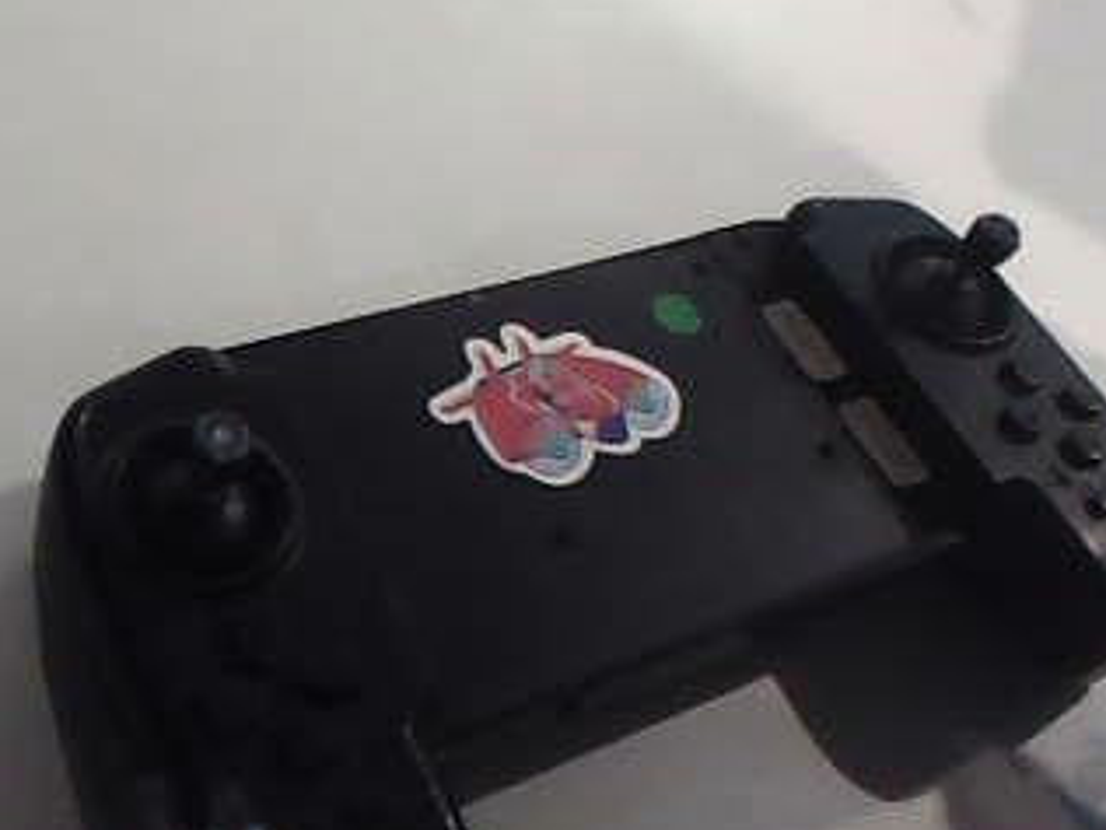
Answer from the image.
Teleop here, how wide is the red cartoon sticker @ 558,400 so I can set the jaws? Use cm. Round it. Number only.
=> 4
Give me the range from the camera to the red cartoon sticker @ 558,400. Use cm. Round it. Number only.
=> 31
